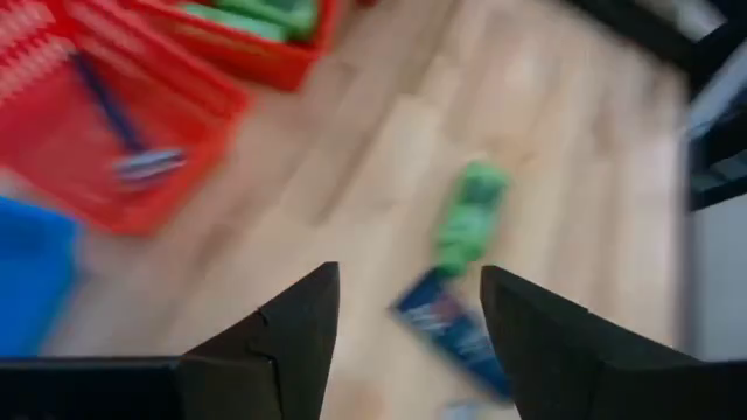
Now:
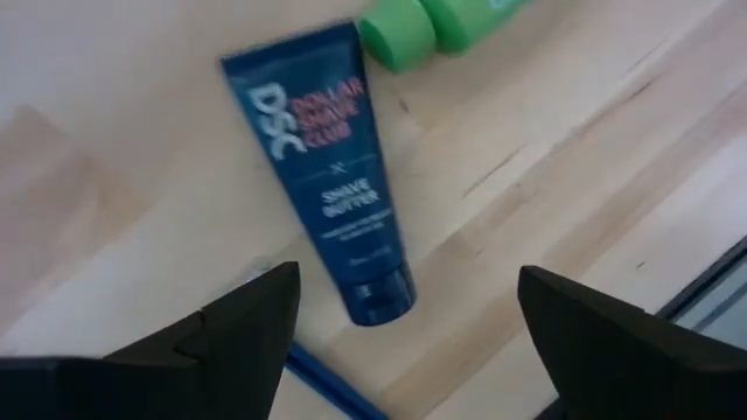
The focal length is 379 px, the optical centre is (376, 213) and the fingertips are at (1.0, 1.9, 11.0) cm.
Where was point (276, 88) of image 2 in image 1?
[425, 305]
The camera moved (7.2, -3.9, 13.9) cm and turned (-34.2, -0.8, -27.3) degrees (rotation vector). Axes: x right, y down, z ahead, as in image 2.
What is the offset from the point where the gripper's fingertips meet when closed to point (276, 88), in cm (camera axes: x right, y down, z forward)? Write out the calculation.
Same point in image 1: (425, 305)
Lens distortion: small
With the camera's turn undone = (425, 305) rotated by (34.2, 0.8, 27.3) degrees = (438, 95)
Parallax in x = 438 − 276 = 162 px
Pixels from centre = 438 − 376 = 62 px
Depth = (focal length × move right − pixels from centre × move ahead) / parallax = (379 × 7.2 − 62 × 13.9) / 162 = (2728.8 − 861.8) / 162 = 1867 / 162 = 11.5 cm
Right of the camera = (x − centre x) × depth / focal length = (276 − 376) × 11.5 / 379 = -3.0 cm
Down from the camera = (y − centre y) × depth / focal length = (88 − 213) × 11.5 / 379 = -3.8 cm
Offset = (right, down, depth) − fingertips = (-3.0, -3.8, 11.5) − (1.0, 1.9, 11.0) = (-4.0, -5.7, 0.5) cm
Would the fingertips close on that exact spot? no
